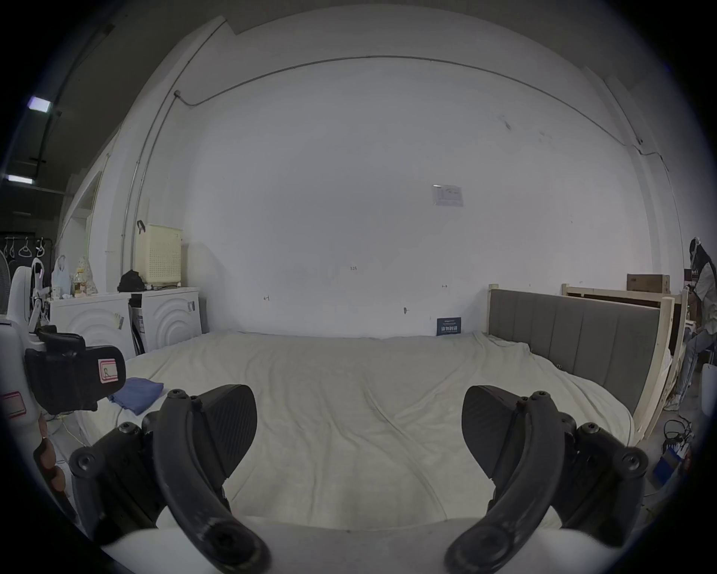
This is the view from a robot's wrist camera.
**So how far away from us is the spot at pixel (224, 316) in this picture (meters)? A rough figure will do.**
The camera is separated from the spot at pixel (224, 316) by 1.5 metres.

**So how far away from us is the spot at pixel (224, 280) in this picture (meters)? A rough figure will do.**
The camera is separated from the spot at pixel (224, 280) by 1.5 metres.

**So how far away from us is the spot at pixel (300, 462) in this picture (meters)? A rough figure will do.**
The camera is separated from the spot at pixel (300, 462) by 0.3 metres.

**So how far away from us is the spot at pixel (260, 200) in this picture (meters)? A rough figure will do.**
The camera is separated from the spot at pixel (260, 200) by 1.4 metres.

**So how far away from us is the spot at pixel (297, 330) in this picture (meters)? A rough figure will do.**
The camera is separated from the spot at pixel (297, 330) by 1.4 metres.

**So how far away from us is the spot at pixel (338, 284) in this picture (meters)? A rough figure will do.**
The camera is separated from the spot at pixel (338, 284) by 1.4 metres.

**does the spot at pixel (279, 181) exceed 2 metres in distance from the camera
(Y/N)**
N

